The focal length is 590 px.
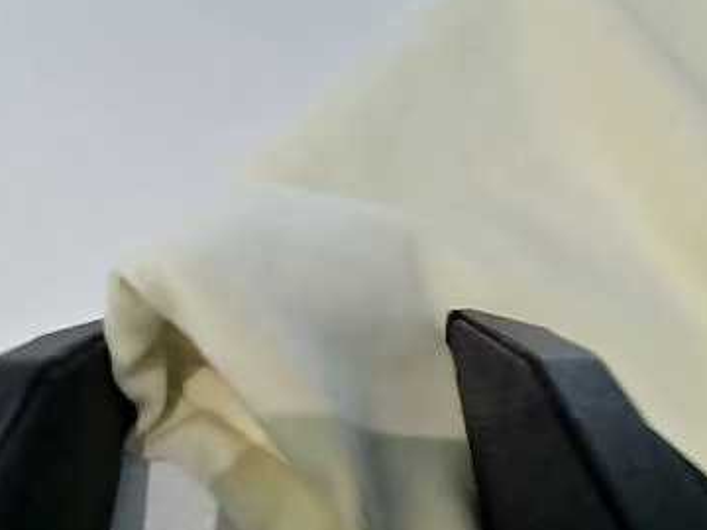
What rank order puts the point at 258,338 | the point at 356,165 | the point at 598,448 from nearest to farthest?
the point at 598,448, the point at 258,338, the point at 356,165

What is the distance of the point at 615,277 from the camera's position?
0.13 meters

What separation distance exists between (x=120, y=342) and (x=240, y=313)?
17 millimetres

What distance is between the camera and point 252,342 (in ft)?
0.27

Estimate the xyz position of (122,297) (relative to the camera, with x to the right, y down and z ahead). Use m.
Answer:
(-0.031, 0.004, 0.079)

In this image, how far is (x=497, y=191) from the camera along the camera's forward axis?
13.8 centimetres

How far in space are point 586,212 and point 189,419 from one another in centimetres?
10.2

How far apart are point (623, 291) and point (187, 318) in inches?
3.63

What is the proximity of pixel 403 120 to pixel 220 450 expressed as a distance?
0.09 meters

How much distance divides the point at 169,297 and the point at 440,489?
46 millimetres

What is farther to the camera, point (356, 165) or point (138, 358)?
point (356, 165)

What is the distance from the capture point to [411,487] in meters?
0.08

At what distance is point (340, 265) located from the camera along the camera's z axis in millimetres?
99

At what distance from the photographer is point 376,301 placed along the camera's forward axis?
0.10 metres

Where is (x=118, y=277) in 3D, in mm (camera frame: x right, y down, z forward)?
(-32, 2, 80)

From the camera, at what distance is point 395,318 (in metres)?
0.10

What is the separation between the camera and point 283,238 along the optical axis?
0.325 ft

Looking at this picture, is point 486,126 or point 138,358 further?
point 486,126

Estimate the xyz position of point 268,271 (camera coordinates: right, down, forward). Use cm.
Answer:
(-1.3, 0.1, 9.1)

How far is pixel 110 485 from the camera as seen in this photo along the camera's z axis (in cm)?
7.9

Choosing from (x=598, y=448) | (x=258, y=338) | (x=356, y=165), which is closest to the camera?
(x=598, y=448)

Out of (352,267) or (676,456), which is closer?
(676,456)

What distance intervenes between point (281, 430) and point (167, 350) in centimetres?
2.0
